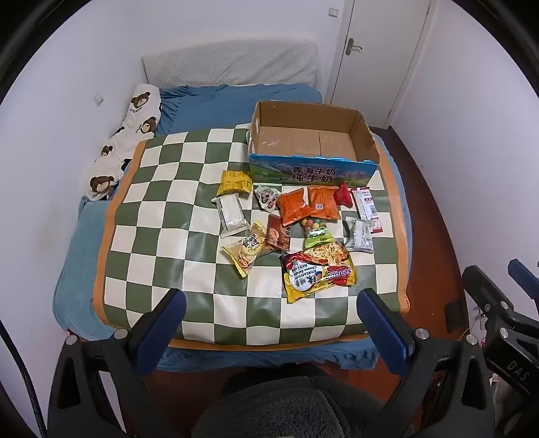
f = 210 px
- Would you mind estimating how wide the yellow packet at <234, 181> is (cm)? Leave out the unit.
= 7.5
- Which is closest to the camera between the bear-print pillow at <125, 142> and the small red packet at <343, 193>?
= small red packet
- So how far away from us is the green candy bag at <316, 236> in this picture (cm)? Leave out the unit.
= 42.7
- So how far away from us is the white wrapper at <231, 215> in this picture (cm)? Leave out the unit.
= 44.4
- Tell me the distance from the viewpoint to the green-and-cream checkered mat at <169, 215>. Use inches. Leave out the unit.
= 17.2
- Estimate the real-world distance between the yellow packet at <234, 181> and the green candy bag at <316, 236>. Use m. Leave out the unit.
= 0.220
